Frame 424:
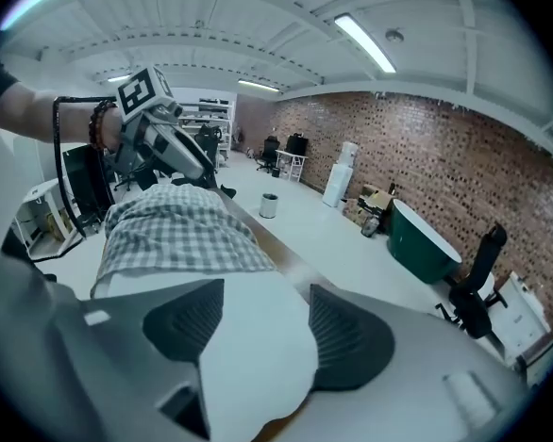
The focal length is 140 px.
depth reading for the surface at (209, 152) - 1.4 meters
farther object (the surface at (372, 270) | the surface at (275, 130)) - the surface at (275, 130)
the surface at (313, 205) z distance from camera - 2.8 meters
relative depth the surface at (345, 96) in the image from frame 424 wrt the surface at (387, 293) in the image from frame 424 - 1.1 meters
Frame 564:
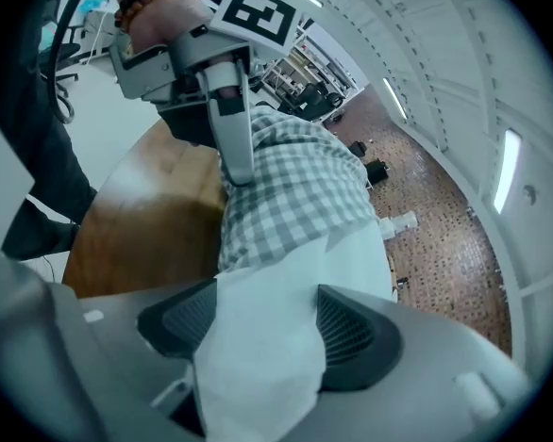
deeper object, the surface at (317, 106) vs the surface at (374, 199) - the surface at (374, 199)
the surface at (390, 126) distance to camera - 3.4 meters
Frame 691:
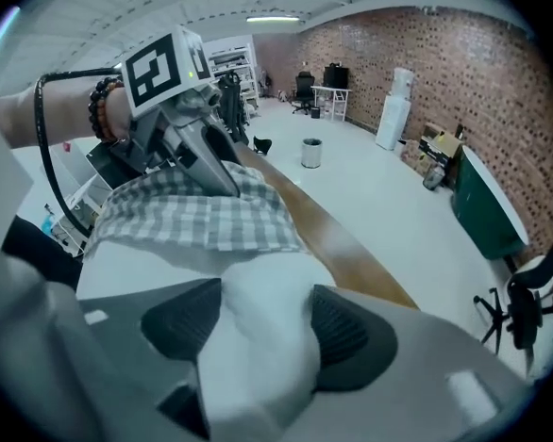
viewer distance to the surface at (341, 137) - 2.2 meters
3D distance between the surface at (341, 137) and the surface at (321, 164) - 1.1 meters
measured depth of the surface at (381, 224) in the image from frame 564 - 2.4 meters
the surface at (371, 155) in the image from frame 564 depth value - 3.6 meters
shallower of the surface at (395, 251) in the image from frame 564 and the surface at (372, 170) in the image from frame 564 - the surface at (395, 251) in the image from frame 564
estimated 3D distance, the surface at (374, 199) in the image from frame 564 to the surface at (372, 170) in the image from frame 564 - 0.7 meters
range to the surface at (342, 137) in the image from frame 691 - 2.2 meters
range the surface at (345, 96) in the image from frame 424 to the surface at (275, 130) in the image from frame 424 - 2.8 meters
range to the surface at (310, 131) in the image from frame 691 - 2.4 meters
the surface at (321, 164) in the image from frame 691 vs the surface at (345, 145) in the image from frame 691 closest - the surface at (321, 164) in the image from frame 691
